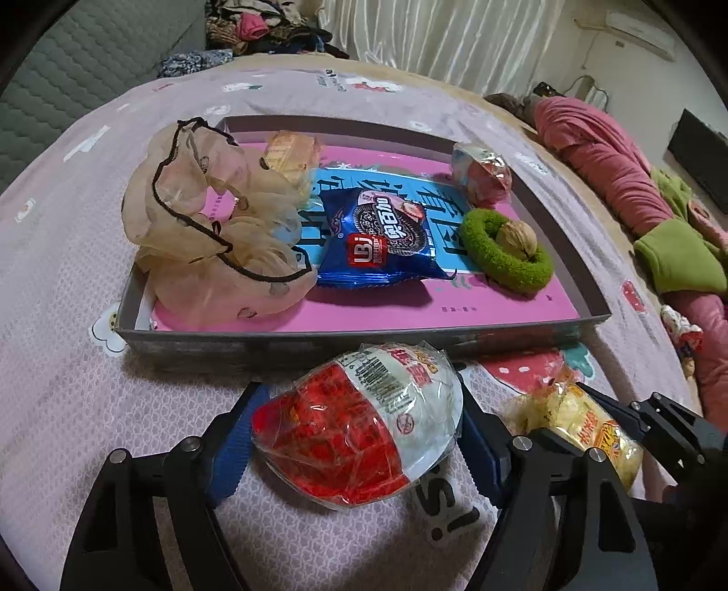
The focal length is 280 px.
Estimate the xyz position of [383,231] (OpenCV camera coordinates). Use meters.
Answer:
(0.012, -0.042, 0.143)

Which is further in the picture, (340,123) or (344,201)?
(340,123)

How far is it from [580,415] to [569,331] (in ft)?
0.22

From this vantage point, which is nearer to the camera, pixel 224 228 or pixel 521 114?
pixel 224 228

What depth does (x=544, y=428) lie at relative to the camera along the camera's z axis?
0.10m

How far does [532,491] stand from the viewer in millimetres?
51

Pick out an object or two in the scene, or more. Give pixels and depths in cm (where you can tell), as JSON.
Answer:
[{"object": "shallow grey tray", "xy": [410, 339]}, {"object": "rolled pink blanket", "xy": [605, 168]}, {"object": "green scrunchie", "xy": [510, 259], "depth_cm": 16.5}, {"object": "blue cookie packet", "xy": [382, 237], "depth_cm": 14.1}, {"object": "beige scrunchie", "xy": [214, 227]}, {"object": "red-and-white wrapped snack", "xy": [360, 423], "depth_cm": 7.3}]

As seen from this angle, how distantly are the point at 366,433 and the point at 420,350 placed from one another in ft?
0.12

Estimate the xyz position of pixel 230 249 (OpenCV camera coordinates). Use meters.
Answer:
(-0.056, -0.027, 0.111)

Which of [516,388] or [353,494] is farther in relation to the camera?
[516,388]

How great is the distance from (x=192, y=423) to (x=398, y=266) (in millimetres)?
121

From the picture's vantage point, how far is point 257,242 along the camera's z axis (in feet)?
0.37

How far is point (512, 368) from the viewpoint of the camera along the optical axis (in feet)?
0.48

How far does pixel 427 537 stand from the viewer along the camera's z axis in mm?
85

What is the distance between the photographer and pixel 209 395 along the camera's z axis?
0.11 metres

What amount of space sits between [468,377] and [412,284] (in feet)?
0.20

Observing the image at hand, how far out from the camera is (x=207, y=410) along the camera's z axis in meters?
0.10

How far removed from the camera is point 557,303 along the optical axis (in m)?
0.18
